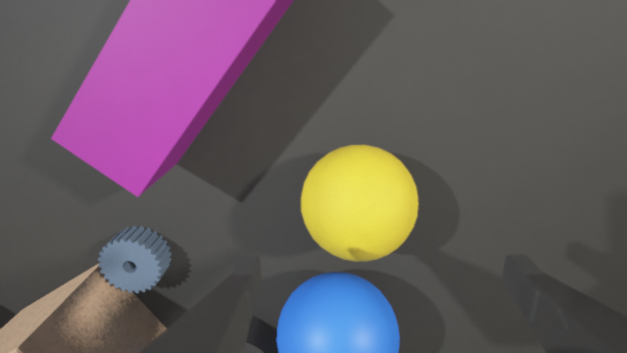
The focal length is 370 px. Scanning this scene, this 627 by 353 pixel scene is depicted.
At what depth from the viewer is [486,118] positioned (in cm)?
19.7

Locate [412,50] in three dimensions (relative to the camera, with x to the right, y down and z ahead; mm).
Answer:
(50, -63, 186)

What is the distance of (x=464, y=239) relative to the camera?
22.2 centimetres

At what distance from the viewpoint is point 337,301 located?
0.185 m

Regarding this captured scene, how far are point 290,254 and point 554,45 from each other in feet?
0.588

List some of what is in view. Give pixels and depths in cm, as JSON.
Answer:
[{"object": "block", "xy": [162, 82], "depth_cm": 14.9}, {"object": "gear", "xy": [138, 251], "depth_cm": 21.1}, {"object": "ball", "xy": [360, 203], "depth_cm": 15.6}]

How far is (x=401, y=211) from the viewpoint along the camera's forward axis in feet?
0.527

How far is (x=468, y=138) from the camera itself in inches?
7.92

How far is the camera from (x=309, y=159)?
207 millimetres

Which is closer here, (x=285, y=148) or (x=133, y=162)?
(x=133, y=162)

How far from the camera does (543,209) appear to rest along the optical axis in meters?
0.214

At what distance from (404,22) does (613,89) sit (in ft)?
0.374

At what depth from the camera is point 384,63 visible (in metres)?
0.189

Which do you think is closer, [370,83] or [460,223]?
[370,83]

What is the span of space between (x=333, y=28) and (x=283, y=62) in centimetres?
3.0

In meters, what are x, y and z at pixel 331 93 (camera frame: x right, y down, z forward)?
(0.009, -0.043, 0.195)

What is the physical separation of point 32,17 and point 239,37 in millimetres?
121

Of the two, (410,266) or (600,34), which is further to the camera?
(410,266)
